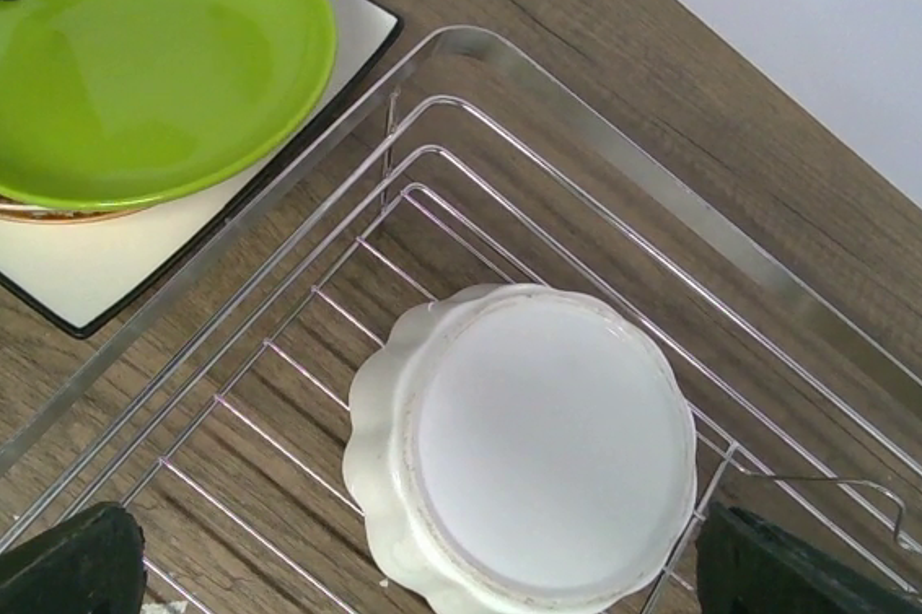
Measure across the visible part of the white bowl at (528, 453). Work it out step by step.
Actual size ≈ 13.1 cm
Opposite edges: (342, 458), (694, 458)
Size in pixels = 694 − 342 = 352 px
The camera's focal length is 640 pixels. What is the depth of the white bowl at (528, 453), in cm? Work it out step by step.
Depth = focal length × actual size / size in pixels = 640 × 13.1 / 352 = 23.8 cm
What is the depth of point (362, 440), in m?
0.237
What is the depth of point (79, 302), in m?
0.245
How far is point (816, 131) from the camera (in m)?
0.400
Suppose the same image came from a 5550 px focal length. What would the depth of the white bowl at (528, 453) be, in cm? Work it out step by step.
Depth = focal length × actual size / size in pixels = 5550 × 13.1 / 352 = 206.5 cm
